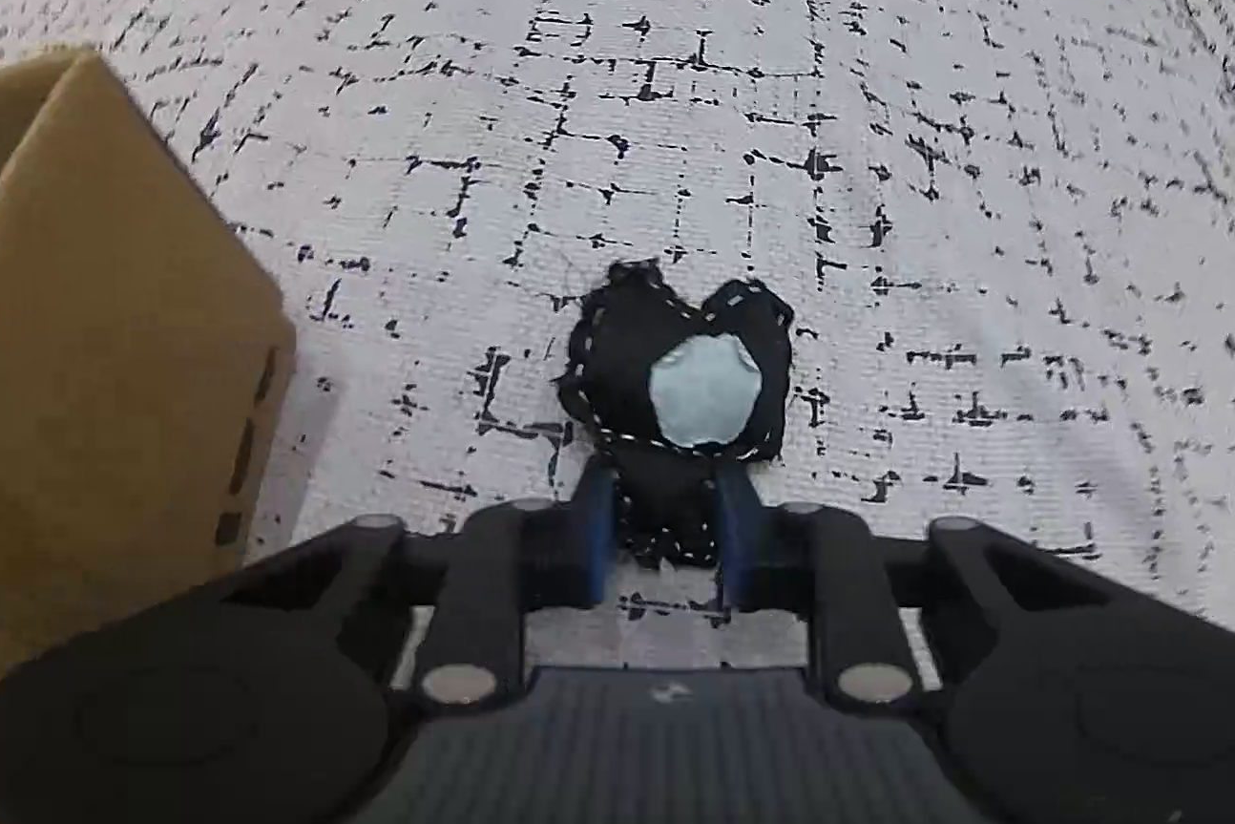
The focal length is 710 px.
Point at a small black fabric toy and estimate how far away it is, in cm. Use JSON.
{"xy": [679, 376], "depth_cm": 15.6}
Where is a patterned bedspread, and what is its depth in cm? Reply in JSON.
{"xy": [774, 71], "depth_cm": 24.1}
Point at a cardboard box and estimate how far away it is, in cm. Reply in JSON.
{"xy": [77, 357], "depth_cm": 8.0}
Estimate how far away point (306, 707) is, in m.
0.051
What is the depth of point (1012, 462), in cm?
17.5
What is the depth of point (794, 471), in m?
0.168
